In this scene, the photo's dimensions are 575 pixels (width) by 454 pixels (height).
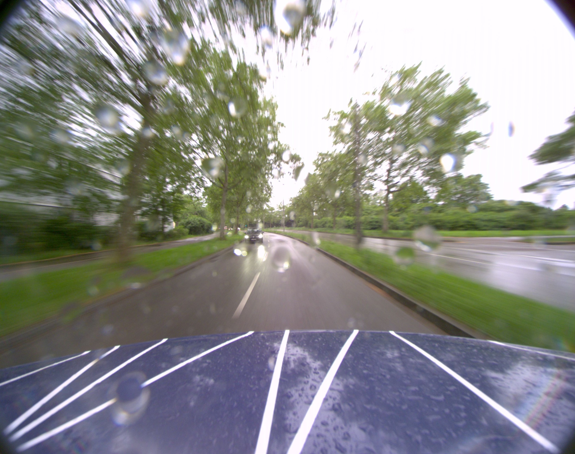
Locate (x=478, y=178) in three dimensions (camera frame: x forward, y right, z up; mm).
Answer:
(40168, 37624, 9617)

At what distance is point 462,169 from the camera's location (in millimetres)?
19175

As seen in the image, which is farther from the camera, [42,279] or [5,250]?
[5,250]

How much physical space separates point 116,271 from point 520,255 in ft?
53.9

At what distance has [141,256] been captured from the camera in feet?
25.7

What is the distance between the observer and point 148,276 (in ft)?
21.4

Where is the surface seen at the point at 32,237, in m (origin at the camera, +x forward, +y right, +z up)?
(10.20, -12.76, -0.54)

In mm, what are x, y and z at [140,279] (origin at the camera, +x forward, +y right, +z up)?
(6066, -4392, -1576)

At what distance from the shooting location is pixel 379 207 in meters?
56.0

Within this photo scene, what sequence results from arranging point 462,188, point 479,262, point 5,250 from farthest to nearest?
point 462,188
point 5,250
point 479,262

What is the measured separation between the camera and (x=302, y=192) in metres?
56.9

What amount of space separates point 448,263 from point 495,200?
4175 centimetres

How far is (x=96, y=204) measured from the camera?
1462 centimetres

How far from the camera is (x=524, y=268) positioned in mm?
6658

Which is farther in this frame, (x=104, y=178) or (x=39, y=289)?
(x=104, y=178)

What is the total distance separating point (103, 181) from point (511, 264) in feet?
74.2

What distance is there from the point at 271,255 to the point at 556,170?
25.4 metres

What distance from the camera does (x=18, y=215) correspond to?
9.87 m

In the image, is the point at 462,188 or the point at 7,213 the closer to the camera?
the point at 7,213

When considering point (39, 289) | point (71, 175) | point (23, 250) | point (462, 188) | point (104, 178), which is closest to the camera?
point (39, 289)

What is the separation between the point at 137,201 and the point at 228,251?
14.5 meters

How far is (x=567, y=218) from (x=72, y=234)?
49.9 m

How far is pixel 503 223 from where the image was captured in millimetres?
27271
